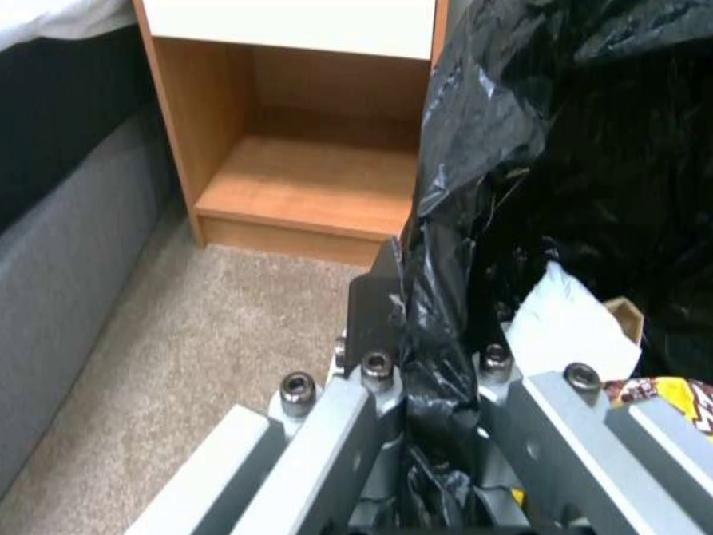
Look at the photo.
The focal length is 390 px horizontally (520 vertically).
Query: How far does the black liner at pixel x=434, y=333 lie from the point of view of this shot?
Result: 97 mm
Query: Does the point at x=149, y=244 lie farther from the camera than the point at x=77, y=120?
Result: Yes
Query: What distance is the point at x=211, y=18 from the camera at?
Result: 477 mm
Query: does the point at x=255, y=217 sit closer to the lens than the point at x=110, y=348 does
Result: No
Query: How far does the point at x=255, y=217 sit from the black liner at pixel x=434, y=333?
Result: 559 mm
Query: How far into the scene is the point at x=259, y=375, counting from the camera?
Result: 516 mm
Query: What distance is the point at x=267, y=346 from the camera at?
Result: 546 mm
